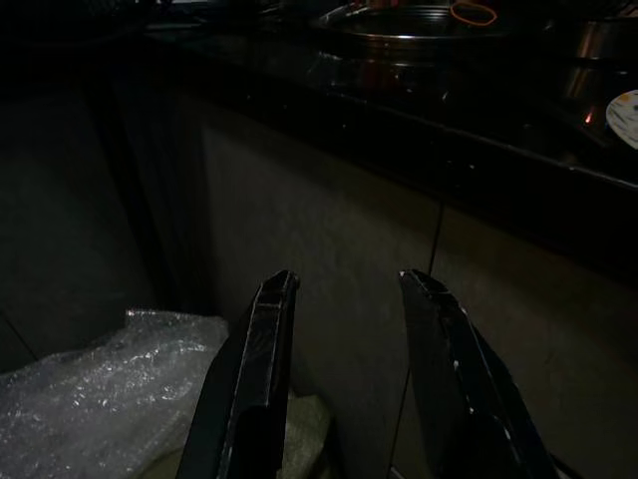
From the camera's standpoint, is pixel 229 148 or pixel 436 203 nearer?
pixel 436 203

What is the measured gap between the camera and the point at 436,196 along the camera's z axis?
288 mm

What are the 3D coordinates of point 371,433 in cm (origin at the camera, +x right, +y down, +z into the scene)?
(6.5, 26.0, 54.0)

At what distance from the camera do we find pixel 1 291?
57.7 cm

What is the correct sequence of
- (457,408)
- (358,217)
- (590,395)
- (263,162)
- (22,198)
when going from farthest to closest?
(22,198)
(263,162)
(358,217)
(590,395)
(457,408)

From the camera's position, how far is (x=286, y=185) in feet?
1.451

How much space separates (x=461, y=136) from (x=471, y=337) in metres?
0.186

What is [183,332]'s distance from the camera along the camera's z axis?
1.945 ft

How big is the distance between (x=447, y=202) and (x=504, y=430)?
0.238m

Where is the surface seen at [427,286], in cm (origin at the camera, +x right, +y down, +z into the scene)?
(2.5, 1.2, 9.7)

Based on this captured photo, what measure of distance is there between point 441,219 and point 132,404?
45.6 cm

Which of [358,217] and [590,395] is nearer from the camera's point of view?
[590,395]

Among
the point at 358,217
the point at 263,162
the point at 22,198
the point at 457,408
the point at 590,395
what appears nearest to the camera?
the point at 457,408

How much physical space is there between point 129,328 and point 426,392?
64.0cm

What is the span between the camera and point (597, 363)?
0.254 m

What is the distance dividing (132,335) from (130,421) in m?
0.138

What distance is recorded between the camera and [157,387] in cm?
52.7

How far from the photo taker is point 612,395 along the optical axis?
0.837 ft

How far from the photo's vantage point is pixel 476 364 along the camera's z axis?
0.244 ft

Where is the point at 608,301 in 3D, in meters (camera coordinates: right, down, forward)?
(0.164, 0.036, 0.232)

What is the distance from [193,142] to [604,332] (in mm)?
519

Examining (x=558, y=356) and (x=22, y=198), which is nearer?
(x=558, y=356)

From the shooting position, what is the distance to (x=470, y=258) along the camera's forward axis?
0.295m
